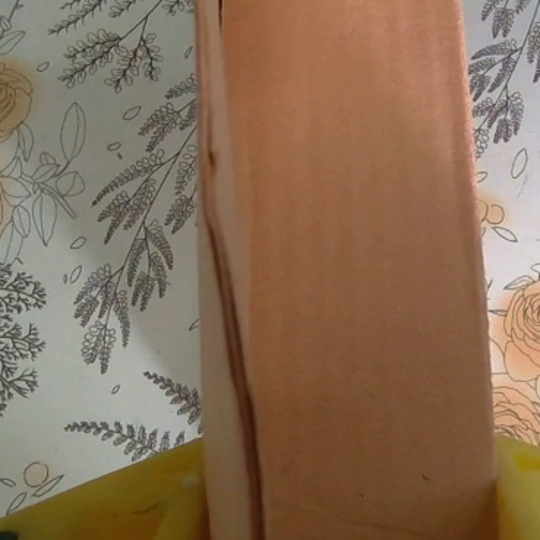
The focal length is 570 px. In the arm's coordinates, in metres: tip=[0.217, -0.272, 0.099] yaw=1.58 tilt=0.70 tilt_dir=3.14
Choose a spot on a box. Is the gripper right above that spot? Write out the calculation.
Box: pixel (341, 259)
Going straight down, the gripper lands at: (356, 467)
Gap right in the picture: about -0.002 m
Gap up in the picture: about 0.029 m
Picture right, in the arm's axes = (cos(yaw), sin(yaw)) = (cos(1.58), sin(1.58)) = (-0.009, 1.000)
Picture up, in the arm's axes = (-sin(yaw), cos(yaw)) = (-1.000, -0.009)
Move = gap right * picture right + gap up * picture up = -0.002 * (-0.009, 1.000) + 0.029 * (-1.000, -0.009) = (-0.029, -0.002) m
Target = tip + move = (0.217, -0.272) + (-0.029, -0.002) = (0.188, -0.274) m
Length of the move = sqrt((-0.029)^2 + (-0.002)^2) = 0.029 m
Lined up (within 0.02 m)? 0.029 >= 0.02, so no
